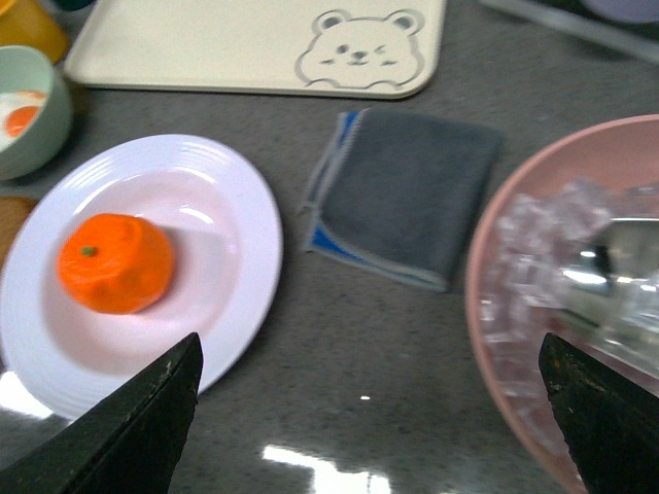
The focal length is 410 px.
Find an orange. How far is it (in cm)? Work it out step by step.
Pixel: (115, 262)
Opposite edges: (107, 312), (123, 216)
Size in the image = sqrt((123 - 107)^2 + (312 - 216)^2) = 97 px
Real size ≈ 6.9 cm
Depth = focal length * real size / size in the image = 410 * 6.9 / 97 = 29.2 cm
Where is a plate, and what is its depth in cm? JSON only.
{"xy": [72, 354], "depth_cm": 28.8}
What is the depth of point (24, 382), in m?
0.277
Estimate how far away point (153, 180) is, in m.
0.346
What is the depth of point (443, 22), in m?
0.387
